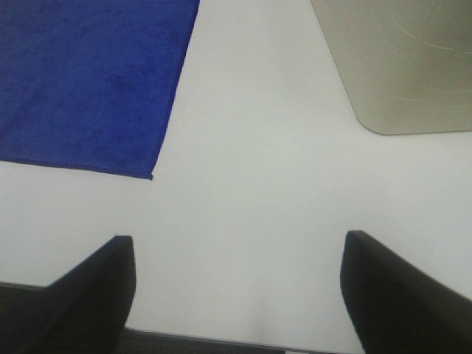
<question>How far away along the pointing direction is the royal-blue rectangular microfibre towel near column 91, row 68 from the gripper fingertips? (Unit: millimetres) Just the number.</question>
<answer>374</answer>
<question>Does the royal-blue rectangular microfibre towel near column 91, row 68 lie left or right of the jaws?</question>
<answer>left</answer>
